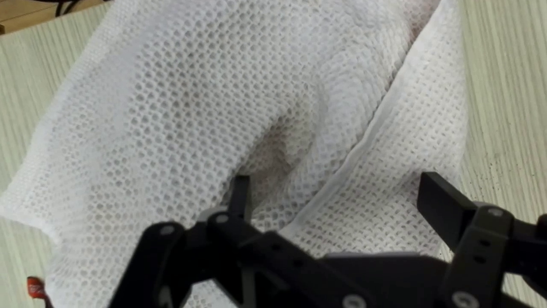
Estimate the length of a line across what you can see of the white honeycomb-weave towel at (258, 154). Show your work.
Actual span ~ 26.5 cm
Endpoints: (27, 154), (462, 154)
Span in the image = 462 - 27 = 435 px
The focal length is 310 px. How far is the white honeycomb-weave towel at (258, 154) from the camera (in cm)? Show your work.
Distance = focal length * actual span / span in the image = 310 * 26.5 / 435 = 18.9 cm
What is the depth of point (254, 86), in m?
0.173
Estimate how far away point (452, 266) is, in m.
0.080
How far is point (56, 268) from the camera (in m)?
0.169
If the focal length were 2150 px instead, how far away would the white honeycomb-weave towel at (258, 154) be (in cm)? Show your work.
Distance = focal length * actual span / span in the image = 2150 * 26.5 / 435 = 131.0 cm
